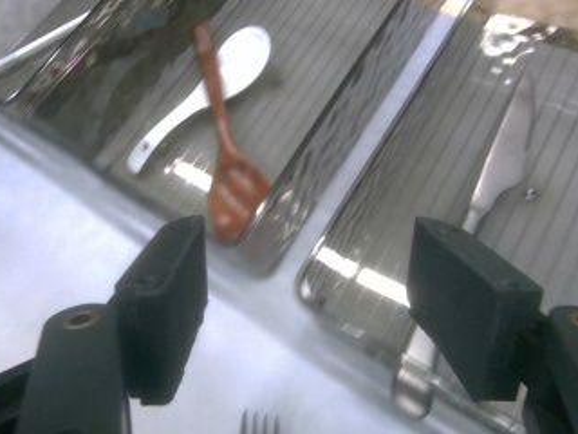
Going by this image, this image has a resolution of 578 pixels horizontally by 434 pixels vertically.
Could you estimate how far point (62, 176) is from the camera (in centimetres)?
28.8

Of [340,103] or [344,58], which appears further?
[344,58]

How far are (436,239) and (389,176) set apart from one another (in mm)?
143

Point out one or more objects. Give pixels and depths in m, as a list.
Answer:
- knife (503, 163): 0.245 m

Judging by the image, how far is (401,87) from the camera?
0.273 meters

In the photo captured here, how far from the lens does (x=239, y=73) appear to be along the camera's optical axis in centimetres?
27.7

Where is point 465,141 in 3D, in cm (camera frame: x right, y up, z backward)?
(11.2, 4.8, -25.3)

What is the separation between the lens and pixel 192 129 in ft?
0.924

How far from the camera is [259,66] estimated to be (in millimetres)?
273

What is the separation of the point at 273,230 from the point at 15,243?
204 millimetres

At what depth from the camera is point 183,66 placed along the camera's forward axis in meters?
0.304

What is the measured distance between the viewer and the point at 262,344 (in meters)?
0.226

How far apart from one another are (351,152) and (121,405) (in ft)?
0.754

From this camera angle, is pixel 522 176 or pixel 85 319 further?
pixel 522 176

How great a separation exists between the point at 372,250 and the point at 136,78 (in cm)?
20.7

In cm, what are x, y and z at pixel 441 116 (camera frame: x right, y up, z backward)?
(10.0, 6.6, -26.2)

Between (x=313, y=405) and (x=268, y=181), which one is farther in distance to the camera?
(x=268, y=181)

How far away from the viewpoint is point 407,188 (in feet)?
0.811
